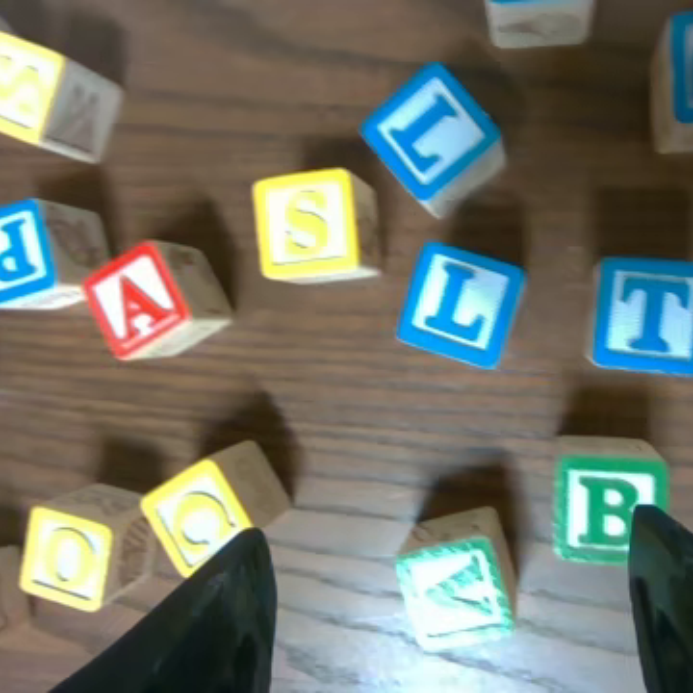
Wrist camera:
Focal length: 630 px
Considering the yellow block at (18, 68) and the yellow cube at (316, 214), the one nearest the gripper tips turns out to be the yellow cube.
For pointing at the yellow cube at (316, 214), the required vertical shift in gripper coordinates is up.
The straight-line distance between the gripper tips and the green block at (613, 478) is 9.3 cm.
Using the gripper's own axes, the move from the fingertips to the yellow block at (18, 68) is 13.4 cm to the left, 6.9 cm up and 14.5 cm forward.
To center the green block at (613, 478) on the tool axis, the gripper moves 5.0 cm to the right and 3.5 cm down.
